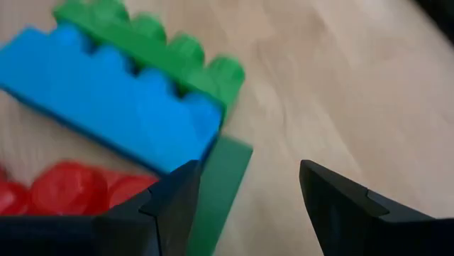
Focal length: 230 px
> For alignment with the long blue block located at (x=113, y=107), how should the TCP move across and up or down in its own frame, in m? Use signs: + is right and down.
-0.072, -0.024
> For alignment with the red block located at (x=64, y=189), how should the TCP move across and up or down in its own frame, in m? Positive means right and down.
-0.081, 0.003
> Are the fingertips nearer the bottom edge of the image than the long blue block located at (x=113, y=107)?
yes
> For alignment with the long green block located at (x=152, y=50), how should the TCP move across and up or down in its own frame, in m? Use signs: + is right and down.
-0.057, -0.051
